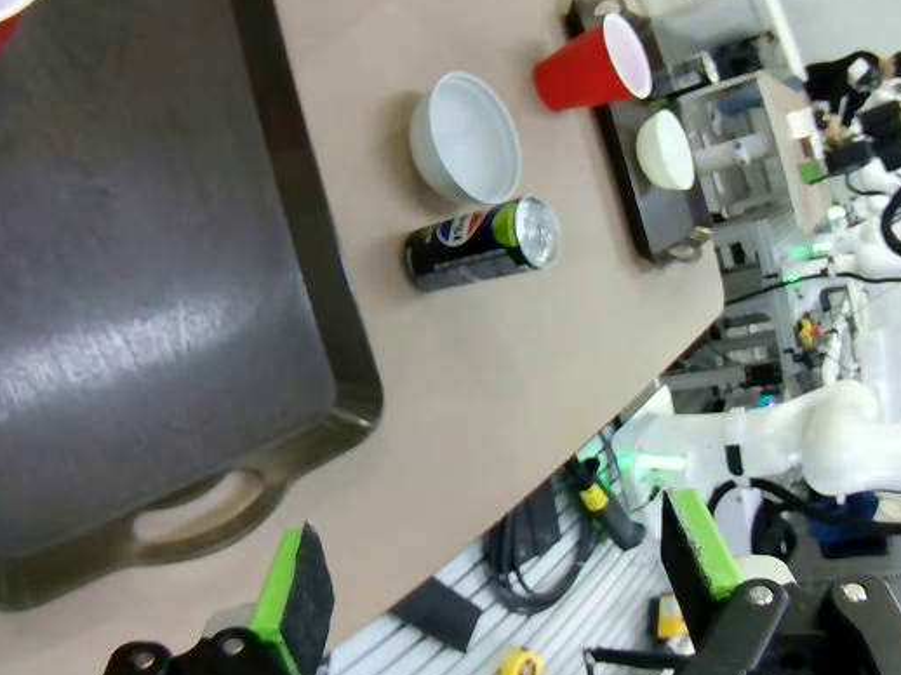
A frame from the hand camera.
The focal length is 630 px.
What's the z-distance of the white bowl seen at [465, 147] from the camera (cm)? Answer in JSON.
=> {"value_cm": 56.9}
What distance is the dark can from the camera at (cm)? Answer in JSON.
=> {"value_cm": 43.9}
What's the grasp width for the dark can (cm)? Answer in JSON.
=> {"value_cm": 5.0}
